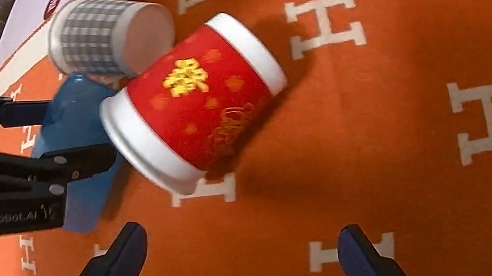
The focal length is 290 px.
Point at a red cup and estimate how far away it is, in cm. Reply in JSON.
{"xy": [194, 102], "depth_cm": 13.1}
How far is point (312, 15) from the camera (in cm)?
17.4
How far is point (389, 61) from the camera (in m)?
0.150
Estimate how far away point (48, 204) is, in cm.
11.0
